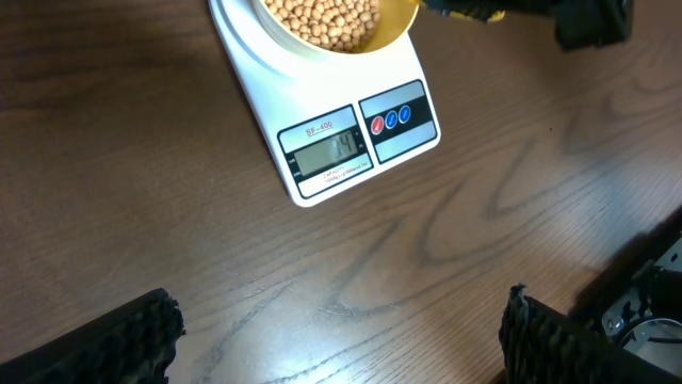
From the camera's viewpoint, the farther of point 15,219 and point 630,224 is point 630,224.
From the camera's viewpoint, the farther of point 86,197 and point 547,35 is point 547,35.
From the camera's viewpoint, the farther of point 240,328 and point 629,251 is point 629,251.
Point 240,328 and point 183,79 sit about 18.9 cm from each other.
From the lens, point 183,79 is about 25.2 cm away.
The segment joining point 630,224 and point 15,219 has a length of 62.0 cm.
